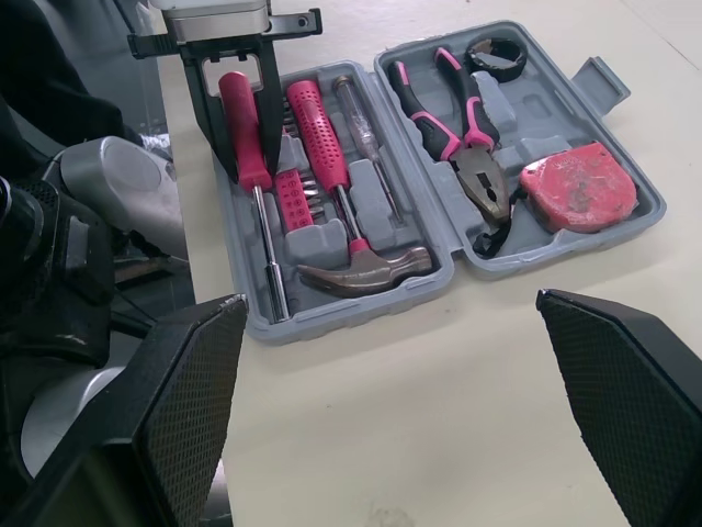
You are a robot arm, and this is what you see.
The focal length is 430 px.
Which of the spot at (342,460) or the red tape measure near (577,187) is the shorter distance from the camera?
the spot at (342,460)
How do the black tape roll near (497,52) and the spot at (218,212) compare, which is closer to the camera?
the spot at (218,212)
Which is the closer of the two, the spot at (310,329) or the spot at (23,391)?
the spot at (310,329)
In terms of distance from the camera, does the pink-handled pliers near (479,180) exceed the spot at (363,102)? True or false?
false
